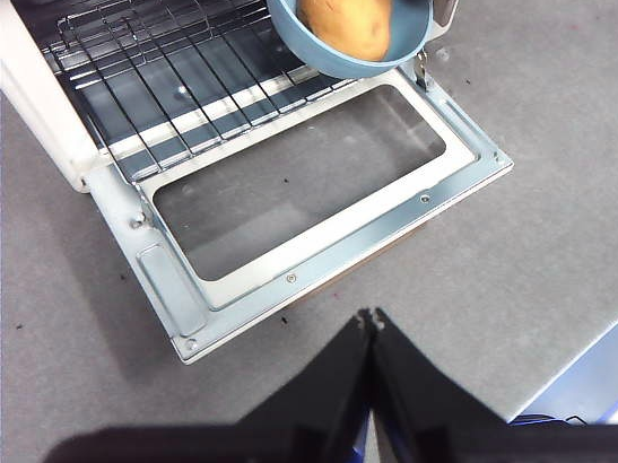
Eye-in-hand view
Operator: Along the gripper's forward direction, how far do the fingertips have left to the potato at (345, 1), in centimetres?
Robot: 26.7
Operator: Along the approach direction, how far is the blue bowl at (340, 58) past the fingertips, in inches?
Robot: 10.0
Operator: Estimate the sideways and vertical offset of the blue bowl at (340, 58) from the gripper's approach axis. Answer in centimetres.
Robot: left 2.1, then up 5.3
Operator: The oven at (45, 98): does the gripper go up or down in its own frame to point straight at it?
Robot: up
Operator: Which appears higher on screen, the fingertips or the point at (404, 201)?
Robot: The point at (404, 201).
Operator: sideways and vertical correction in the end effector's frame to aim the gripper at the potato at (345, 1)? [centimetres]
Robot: left 1.8, then up 8.8
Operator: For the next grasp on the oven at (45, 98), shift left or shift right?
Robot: left
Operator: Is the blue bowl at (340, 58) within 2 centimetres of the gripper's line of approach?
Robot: No.
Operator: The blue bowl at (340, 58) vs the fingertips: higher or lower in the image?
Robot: Higher.
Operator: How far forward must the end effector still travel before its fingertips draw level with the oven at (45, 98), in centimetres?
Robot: 20.3
